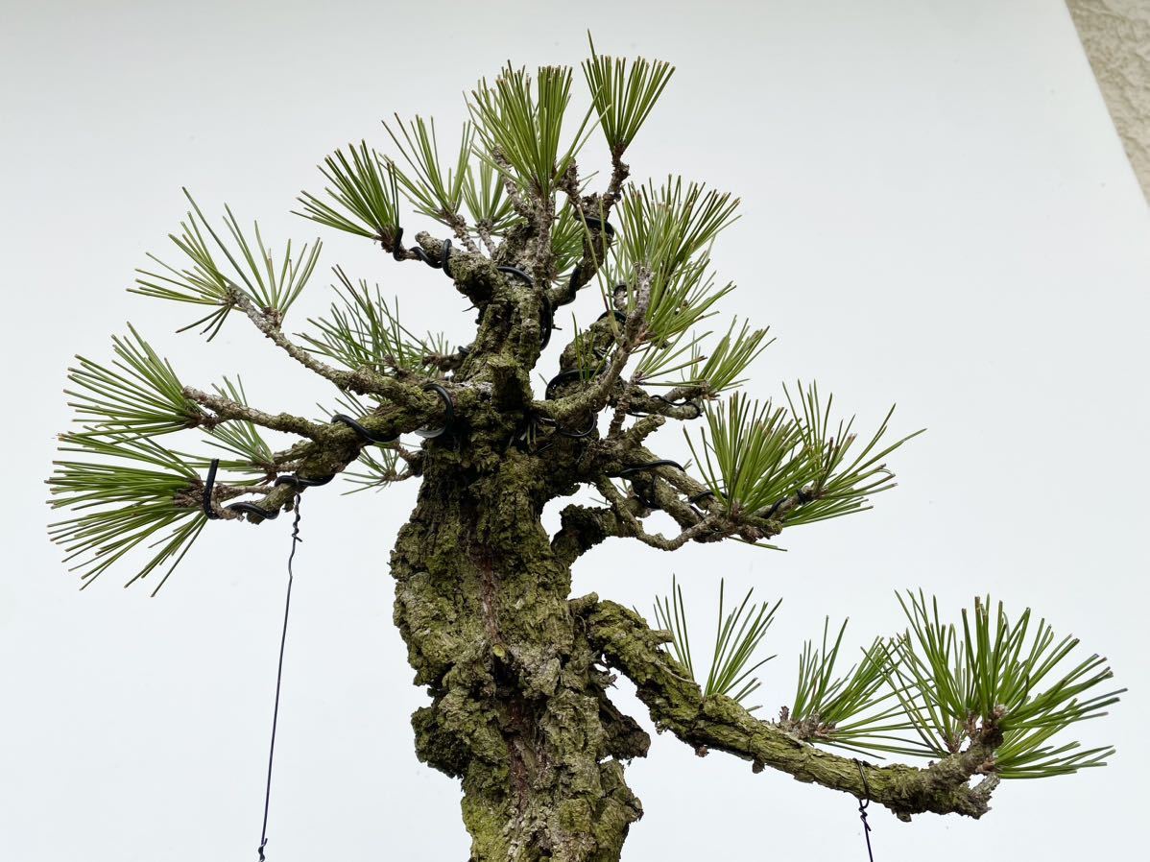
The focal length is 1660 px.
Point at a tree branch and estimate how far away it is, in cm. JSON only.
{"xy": [770, 738], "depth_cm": 80.7}
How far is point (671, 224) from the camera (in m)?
0.74
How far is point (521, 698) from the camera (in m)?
0.81
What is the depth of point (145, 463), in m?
0.77
